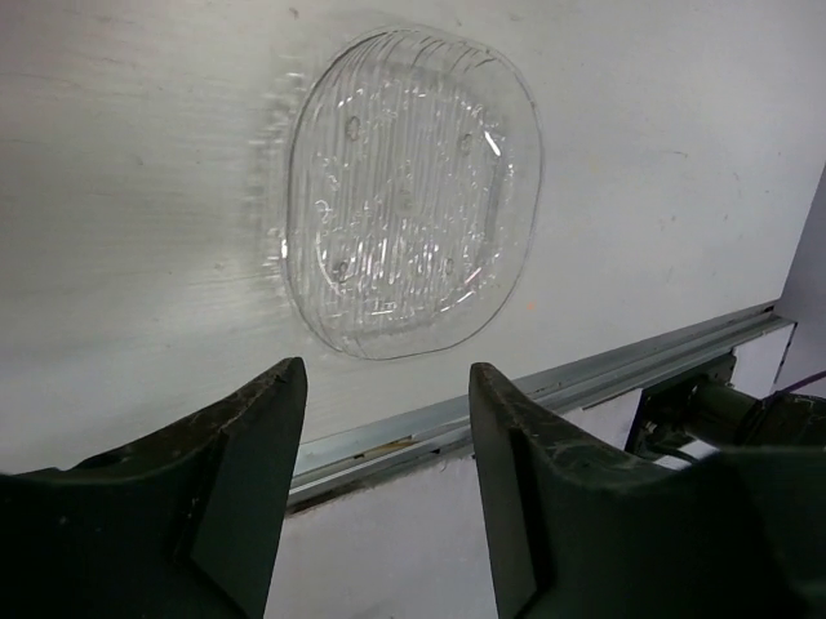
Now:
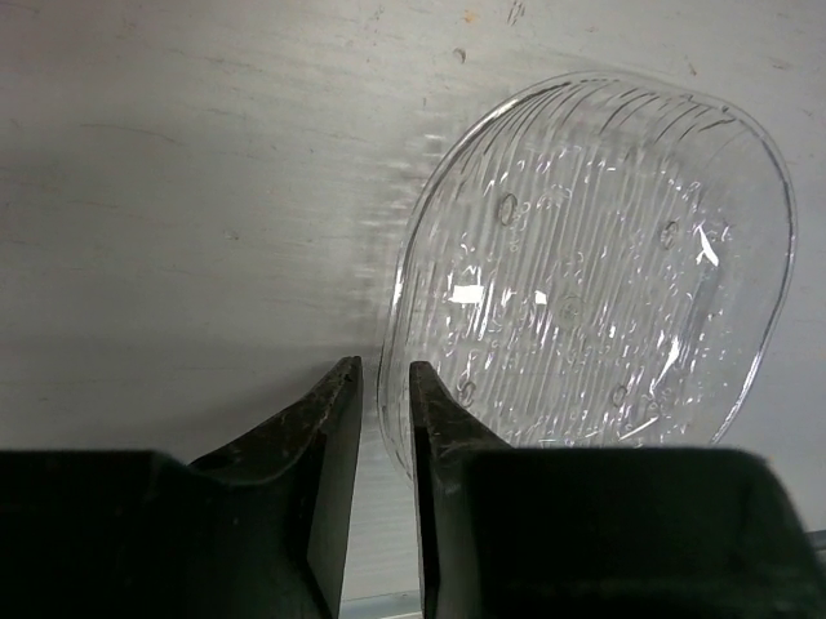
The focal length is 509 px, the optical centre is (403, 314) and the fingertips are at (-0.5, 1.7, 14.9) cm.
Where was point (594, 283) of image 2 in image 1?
[420, 182]
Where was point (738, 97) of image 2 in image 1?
[495, 42]
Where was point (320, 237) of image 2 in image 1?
[217, 157]
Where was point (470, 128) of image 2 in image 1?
[322, 68]
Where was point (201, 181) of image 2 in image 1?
[107, 118]
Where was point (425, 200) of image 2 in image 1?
[296, 125]
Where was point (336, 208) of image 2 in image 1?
[226, 133]
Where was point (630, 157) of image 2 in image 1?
[433, 87]
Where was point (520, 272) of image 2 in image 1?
[369, 175]
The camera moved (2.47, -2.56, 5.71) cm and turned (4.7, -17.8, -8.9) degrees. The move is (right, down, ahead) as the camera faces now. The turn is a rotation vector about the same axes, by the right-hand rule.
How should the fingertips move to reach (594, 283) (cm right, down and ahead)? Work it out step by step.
Same point in image 1: (420, 182)
Lens distortion: small
Without the rotation = (420, 182) rotated by (-4.7, 17.8, 8.9) degrees = (602, 236)
Parallax in y = 236 − 283 = -47 px
Pixels from centre = 236 − 314 = -78 px
Depth = (focal length × move down − pixels from centre × move ahead) / parallax = (509 × (-2.56) − (-78) × 5.71) / (-47) = (-1303.04 − (-445.38)) / (-47) = -857.66 / (-47) = 18.2 cm
Right of the camera = (x − centre x) × depth / focal length = (594 − 403) × 18.2 / 509 = 6.8 cm
Down from the camera = (y − centre y) × depth / focal length = (283 − 314) × 18.2 / 509 = -1.1 cm
Offset = (right, down, depth) − fingertips = (6.8, -1.1, 18.2) − (-0.5, 1.7, 14.9) = (7.3, -2.8, 3.3) cm
Is that point where the fingertips would close? no
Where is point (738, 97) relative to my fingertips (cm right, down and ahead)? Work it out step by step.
Same point in image 1: (495, 42)
Lens distortion: small, but there's too little parallax to triangulate reliably
Estimated depth ≈ 17.5 cm
Right of the camera ≈ 11.7 cm
Down from the camera ≈ -7.6 cm
Offset = (right, down, depth) − fingertips = (11.7, -7.6, 17.5) − (-0.5, 1.7, 14.9) = (12.2, -9.3, 2.6) cm
Is that point where the fingertips would close? no
